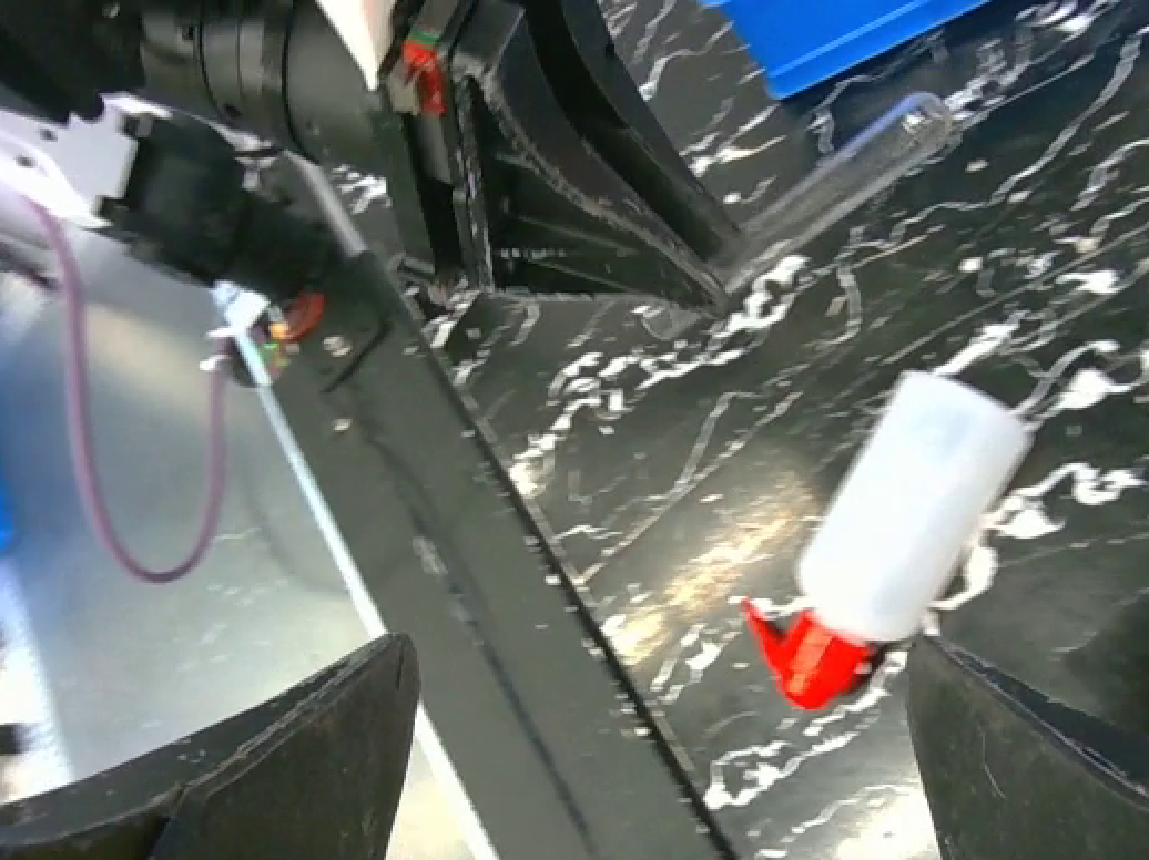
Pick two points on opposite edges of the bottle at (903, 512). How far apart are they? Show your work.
True span ≈ 14.9 cm
Edge pixels: (781, 691), (985, 395)
Apparent span = √((985 − 781)² + (691 − 395)²) = 359 px
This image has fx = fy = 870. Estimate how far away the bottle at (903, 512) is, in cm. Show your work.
Depth = focal length × true span / apparent span = 870 × 14.9 / 359 = 36.1 cm
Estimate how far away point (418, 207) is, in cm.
25.1
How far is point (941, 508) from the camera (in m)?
0.345
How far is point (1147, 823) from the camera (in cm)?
7.3
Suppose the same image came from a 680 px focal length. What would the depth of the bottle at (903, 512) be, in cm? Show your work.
Depth = focal length × true span / apparent span = 680 × 14.9 / 359 = 28.2 cm
